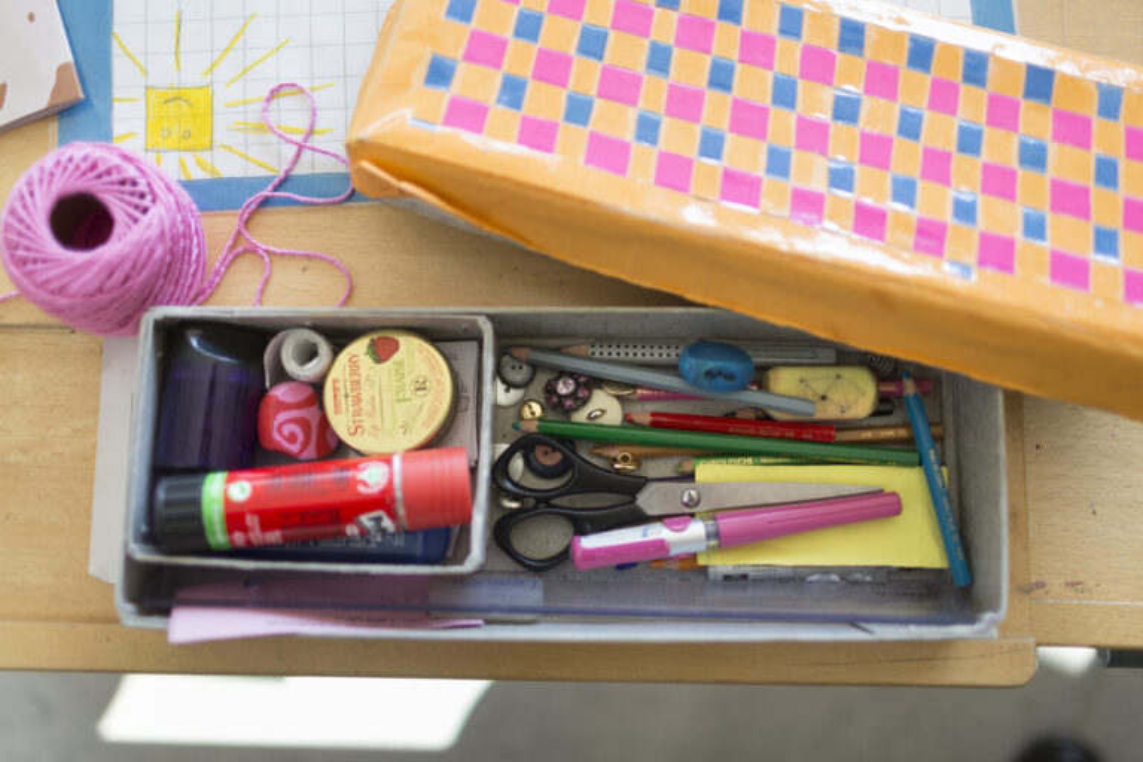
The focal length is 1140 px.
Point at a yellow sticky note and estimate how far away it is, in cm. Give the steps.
Position in the image: (844, 539)
Opposite edges: (695, 479), (939, 530)
Apparent size = √((939 - 695)² + (530 - 479)²) = 249 px
True size ≈ 10.3 cm
Depth = focal length × true size / apparent size = 1140 × 10.3 / 249 = 47.2 cm
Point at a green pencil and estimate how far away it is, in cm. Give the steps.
Position in the image: (721, 442)
Opposite edges: (512, 424), (920, 460)
Apparent size = √((920 - 512)² + (460 - 424)²) = 410 px
True size ≈ 17.1 cm
Depth = focal length × true size / apparent size = 1140 × 17.1 / 410 = 47.5 cm
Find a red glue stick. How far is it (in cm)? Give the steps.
Position in the image: (314, 500)
Opposite edges: (154, 515), (469, 482)
Apparent size = √((469 - 154)² + (515 - 482)²) = 317 px
True size ≈ 12.2 cm
Depth = focal length × true size / apparent size = 1140 × 12.2 / 317 = 43.9 cm
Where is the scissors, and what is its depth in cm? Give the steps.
Position in the image: (627, 497)
Opposite edges: (505, 491), (880, 488)
Apparent size = √((880 - 505)² + (491 - 488)²) = 375 px
True size ≈ 15.6 cm
Depth = focal length × true size / apparent size = 1140 × 15.6 / 375 = 47.4 cm
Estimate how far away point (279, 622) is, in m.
0.441
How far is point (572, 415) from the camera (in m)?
0.487
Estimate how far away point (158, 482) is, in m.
0.449
